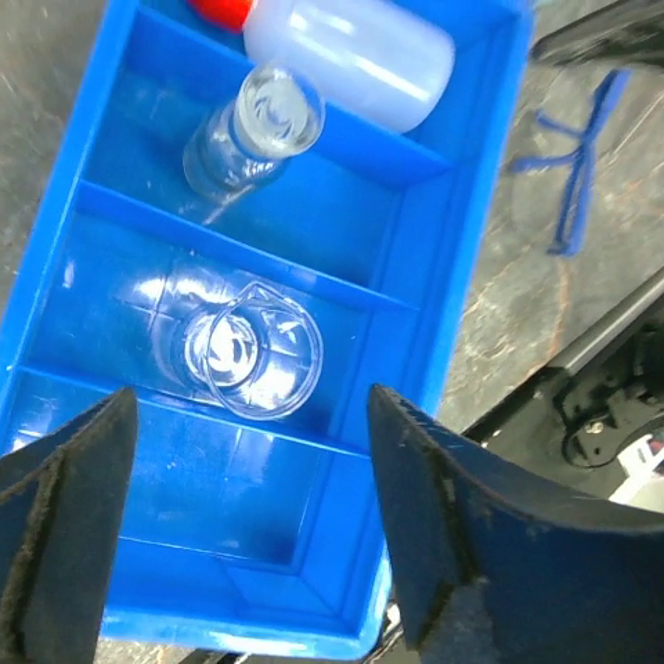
The depth of the blue tray is 31.6 cm.
The physical width of the glassware at pixel (237, 152) comes out to 3.7 cm.
The distance from the camera to the glassware at pixel (237, 152) is 23.6 cm.
